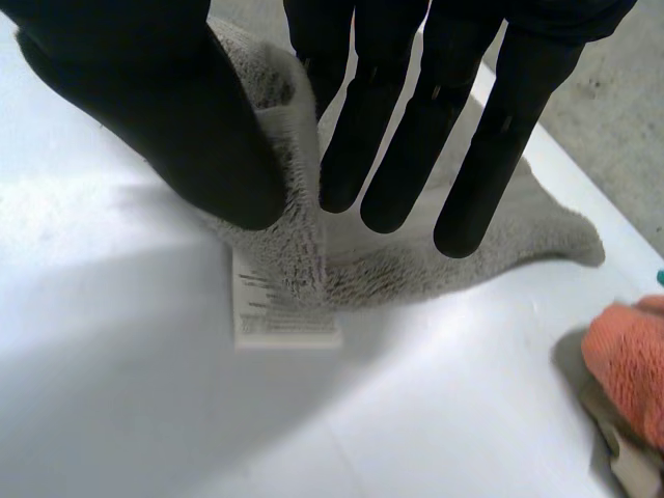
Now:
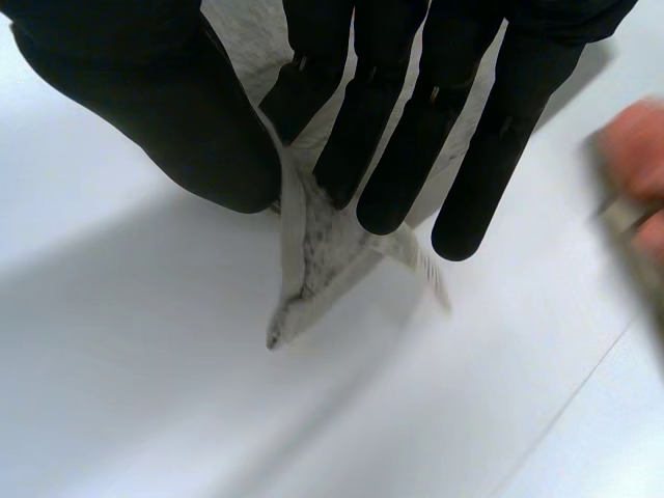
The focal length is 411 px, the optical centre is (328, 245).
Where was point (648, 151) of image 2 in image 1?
[660, 367]
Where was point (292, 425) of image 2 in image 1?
out of view
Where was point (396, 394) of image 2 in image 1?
out of view
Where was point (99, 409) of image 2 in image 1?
out of view
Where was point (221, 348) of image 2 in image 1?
out of view
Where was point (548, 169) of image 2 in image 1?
[525, 382]
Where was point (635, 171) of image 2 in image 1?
[649, 395]
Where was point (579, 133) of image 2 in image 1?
[551, 330]
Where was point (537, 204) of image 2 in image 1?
[522, 440]
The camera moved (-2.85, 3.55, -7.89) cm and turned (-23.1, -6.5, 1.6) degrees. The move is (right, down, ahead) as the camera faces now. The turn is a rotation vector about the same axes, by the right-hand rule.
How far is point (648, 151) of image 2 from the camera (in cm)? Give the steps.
Same point in image 1: (660, 367)
Lens distortion: small
Corrected for the turn = (660, 367) rotated by (23.1, 6.5, -1.6) degrees = (733, 191)
Disparity in x = 733 - 648 = 85 px
Pixels from centre = 733 - 328 = 405 px
Depth = (focal length * move right - pixels from centre * move ahead) / disparity = (411 * (-2.85) - 405 * (-7.89)) / 85 = (-1171.35 - (-3195.45)) / 85 = 2024.1 / 85 = 23.8 cm
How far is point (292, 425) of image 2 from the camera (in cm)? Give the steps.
Same point in image 1: out of view, so can't triangulate
Estimated depth: about 18.2 cm
